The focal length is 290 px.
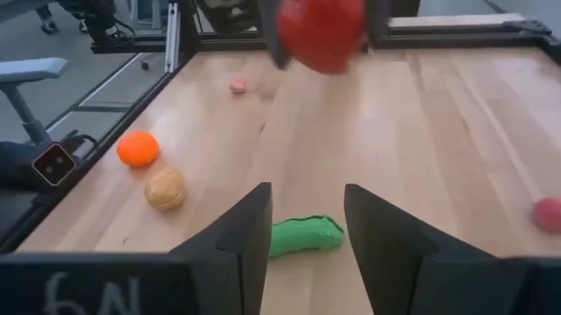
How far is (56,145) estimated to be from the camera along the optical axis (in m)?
0.365

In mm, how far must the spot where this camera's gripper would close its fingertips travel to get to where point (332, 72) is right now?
72

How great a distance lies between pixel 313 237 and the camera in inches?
10.59

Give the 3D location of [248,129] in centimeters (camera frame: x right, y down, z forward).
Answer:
(-4.8, -3.9, 44.1)

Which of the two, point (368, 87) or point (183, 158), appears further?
point (368, 87)

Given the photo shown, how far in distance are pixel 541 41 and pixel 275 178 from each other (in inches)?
23.46

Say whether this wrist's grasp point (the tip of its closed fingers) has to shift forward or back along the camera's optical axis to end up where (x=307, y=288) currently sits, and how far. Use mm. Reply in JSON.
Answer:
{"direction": "forward", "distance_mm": 147}

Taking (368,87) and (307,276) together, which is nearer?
(307,276)

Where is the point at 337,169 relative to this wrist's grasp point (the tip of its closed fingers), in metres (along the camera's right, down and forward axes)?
(0.064, 0.000, 0.255)

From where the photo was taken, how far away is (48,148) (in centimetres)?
35.6

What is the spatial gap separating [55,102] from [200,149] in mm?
2512

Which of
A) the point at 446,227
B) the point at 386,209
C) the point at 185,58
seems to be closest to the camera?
the point at 386,209

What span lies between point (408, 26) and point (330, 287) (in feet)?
2.071

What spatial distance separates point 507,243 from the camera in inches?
10.61

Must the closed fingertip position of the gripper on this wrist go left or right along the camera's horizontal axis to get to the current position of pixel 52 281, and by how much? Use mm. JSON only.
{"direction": "left", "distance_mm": 38}

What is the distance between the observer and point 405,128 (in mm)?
411

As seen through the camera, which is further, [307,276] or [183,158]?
[183,158]

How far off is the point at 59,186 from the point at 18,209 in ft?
0.164

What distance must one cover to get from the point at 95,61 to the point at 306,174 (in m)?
3.231

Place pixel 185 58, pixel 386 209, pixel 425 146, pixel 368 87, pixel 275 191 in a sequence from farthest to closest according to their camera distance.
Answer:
pixel 185 58
pixel 368 87
pixel 425 146
pixel 275 191
pixel 386 209

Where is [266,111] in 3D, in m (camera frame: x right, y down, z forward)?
(-0.023, -0.072, 0.474)

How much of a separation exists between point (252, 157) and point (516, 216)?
30.7 cm

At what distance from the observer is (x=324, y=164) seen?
1.223 feet

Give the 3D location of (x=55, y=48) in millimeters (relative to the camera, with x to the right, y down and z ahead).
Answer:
(-2554, -1214, 3203)

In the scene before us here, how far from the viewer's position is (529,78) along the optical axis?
477mm

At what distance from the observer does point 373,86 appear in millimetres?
505

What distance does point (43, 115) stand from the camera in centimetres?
210.9
